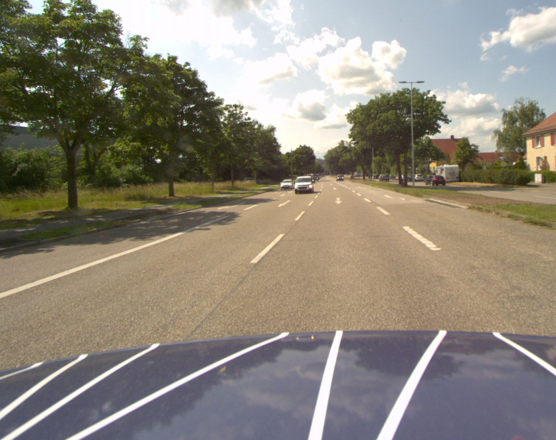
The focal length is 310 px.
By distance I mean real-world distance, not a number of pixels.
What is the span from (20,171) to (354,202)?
32908mm

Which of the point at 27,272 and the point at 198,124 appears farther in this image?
the point at 198,124

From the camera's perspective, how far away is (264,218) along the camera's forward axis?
1413 cm

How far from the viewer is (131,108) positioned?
22776mm

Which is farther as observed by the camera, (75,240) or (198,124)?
(198,124)

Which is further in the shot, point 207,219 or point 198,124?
point 198,124

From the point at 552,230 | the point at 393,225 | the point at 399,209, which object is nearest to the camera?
the point at 552,230

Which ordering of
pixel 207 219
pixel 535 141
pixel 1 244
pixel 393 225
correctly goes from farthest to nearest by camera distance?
pixel 535 141 > pixel 207 219 > pixel 1 244 > pixel 393 225

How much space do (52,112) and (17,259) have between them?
10.3m

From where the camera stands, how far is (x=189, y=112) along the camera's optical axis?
30581 mm

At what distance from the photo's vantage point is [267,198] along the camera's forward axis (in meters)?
28.2

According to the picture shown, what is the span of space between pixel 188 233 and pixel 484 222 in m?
9.96

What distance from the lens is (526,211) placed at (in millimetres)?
9214

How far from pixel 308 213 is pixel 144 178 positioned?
36162 mm

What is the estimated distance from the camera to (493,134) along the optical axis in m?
45.7

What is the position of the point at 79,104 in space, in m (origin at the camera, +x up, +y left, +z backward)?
(5.21, 8.52, -15.11)

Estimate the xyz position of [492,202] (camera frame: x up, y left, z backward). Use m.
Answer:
(0.66, -9.69, -12.15)

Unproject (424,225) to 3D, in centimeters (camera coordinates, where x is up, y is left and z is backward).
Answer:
(-22, -467, -909)

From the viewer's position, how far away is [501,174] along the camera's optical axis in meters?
28.9

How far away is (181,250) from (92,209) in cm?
1469

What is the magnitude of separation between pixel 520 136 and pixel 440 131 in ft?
91.1

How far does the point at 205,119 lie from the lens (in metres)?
26.8

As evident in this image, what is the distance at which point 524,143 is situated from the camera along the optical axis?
41.4 meters
